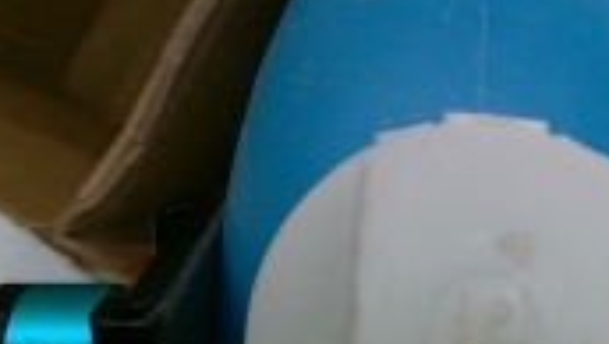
**Question:** Find the depth of pixel (x=8, y=306). No need to be exact.
**Answer:** around 9cm

**Question:** need distance pixel (x=8, y=306) to pixel (x=118, y=250)
No need to be exact.
**Answer:** around 9cm

**Question:** What's the z-distance of pixel (x=5, y=122) from the camera? No need to be exact.
**Answer:** around 23cm

**Question:** Seen from the camera, which is farther off, pixel (x=72, y=83) or pixel (x=118, y=250)?
**Answer:** pixel (x=72, y=83)

**Question:** Could you check if pixel (x=217, y=1) is closer to the camera than 12cm? Yes or no?
**Answer:** no

**Question:** Depth estimate for pixel (x=122, y=93), please. No need to be exact.
**Answer:** around 34cm

